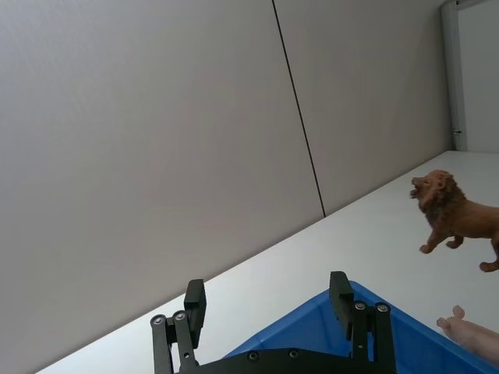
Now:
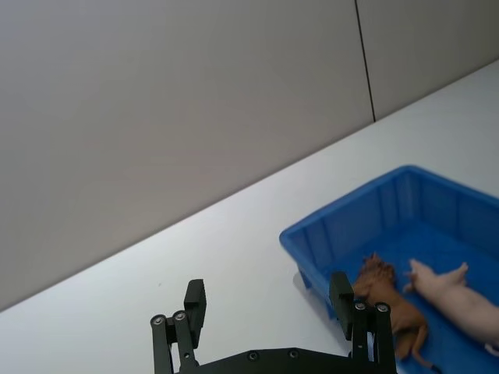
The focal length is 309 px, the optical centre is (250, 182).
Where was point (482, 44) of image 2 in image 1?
[414, 147]
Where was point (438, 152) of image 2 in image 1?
[382, 254]
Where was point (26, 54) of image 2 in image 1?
out of view
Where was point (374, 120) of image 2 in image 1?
[324, 215]
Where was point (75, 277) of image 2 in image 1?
out of view
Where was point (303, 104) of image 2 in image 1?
[254, 201]
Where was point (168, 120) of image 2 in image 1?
[113, 220]
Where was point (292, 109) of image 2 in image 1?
[243, 207]
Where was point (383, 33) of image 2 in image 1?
[327, 137]
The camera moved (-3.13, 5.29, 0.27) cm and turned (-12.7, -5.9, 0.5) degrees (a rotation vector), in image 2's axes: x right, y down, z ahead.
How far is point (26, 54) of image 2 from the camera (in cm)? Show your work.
Same point in image 1: out of view, so can't triangulate
Estimated depth ≈ 40.2 cm
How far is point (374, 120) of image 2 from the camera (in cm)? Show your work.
Same point in image 1: (324, 215)
Lens distortion: small
With the camera's turn undone = (324, 215) rotated by (12.7, 5.9, -0.5) degrees = (359, 145)
Parallax in y = 145 - 120 = 25 px
Pixels from centre = 145 - 182 = -37 px
Depth = (focal length * move down - pixels from centre * move ahead) / parallax = (309 * 5.29 - (-37) * 0.27) / 25 = (1634.61 - (-9.99)) / 25 = 1644.6 / 25 = 65.8 cm
